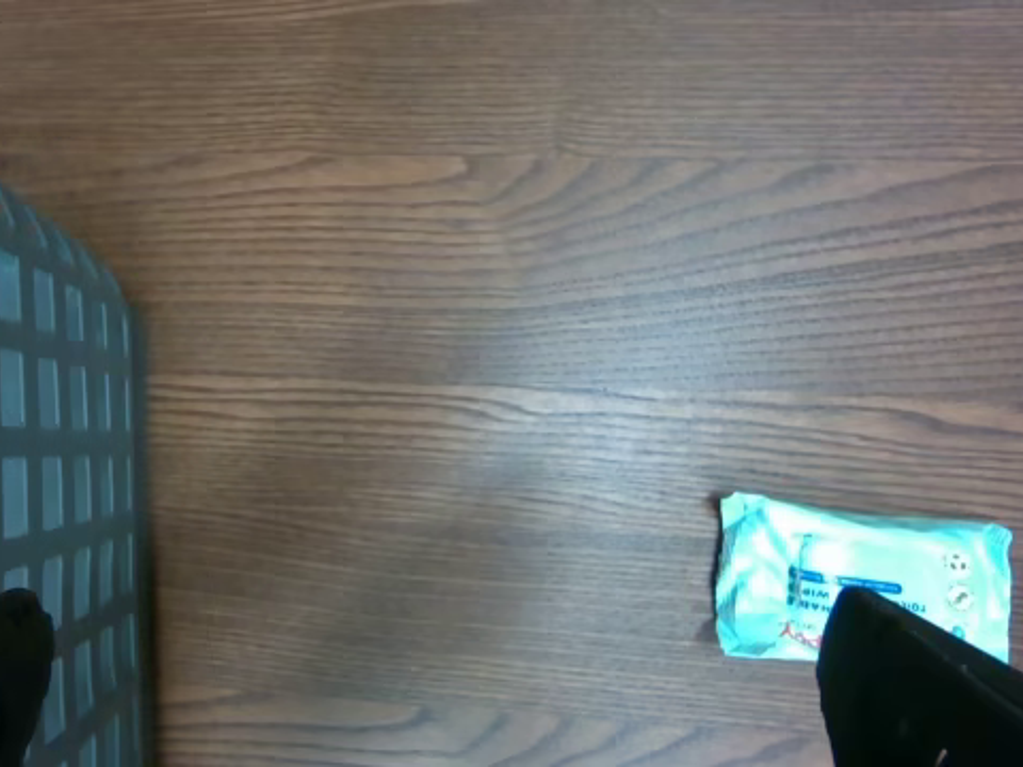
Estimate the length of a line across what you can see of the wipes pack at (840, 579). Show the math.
Real size ~ 12.5 cm
Endpoints: (719, 574), (1008, 588)
Size in pixels = sqrt((1008 - 719)**2 + (588 - 574)**2) = 289 px
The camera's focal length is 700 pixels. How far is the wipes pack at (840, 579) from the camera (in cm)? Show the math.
Depth = focal length * real size / size in pixels = 700 * 12.5 / 289 = 30.3 cm
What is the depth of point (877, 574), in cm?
30.8
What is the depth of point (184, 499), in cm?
36.8
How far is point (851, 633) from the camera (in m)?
0.072
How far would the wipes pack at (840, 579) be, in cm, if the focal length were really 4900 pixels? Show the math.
Depth = focal length * real size / size in pixels = 4900 * 12.5 / 289 = 211.9 cm
